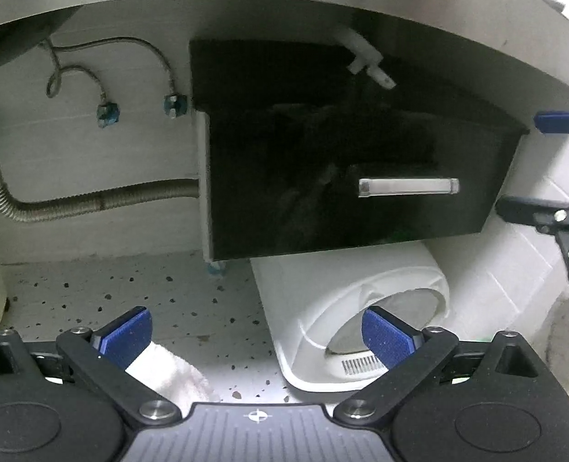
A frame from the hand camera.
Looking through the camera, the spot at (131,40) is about 0.55 m away.
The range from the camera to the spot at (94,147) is 0.68 m.
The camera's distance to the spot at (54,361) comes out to 0.08 m.
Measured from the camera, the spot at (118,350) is 0.10 m away.
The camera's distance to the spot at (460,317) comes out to 0.60 m.
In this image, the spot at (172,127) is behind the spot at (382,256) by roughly 0.18 m.
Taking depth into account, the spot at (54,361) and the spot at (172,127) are 0.72 m apart.
